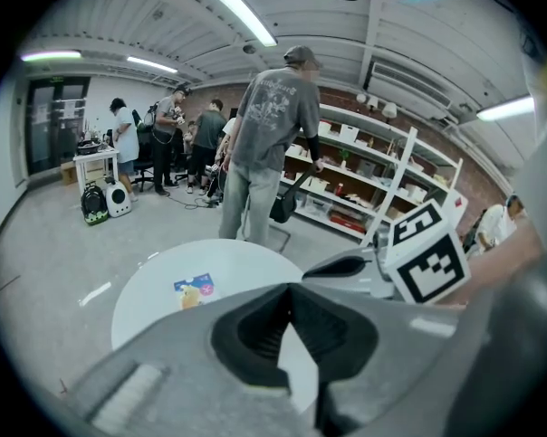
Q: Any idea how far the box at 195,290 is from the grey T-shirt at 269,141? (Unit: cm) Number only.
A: 79
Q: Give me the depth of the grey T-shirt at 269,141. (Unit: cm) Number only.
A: 74
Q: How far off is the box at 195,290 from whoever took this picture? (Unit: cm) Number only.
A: 27
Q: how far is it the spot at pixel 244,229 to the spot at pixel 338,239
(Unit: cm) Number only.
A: 153
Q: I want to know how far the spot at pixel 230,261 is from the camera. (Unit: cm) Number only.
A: 40
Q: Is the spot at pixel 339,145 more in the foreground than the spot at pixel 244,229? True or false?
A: False.
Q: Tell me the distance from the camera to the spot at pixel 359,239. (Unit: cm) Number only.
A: 225
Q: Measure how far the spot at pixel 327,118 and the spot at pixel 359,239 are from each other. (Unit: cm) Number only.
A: 232
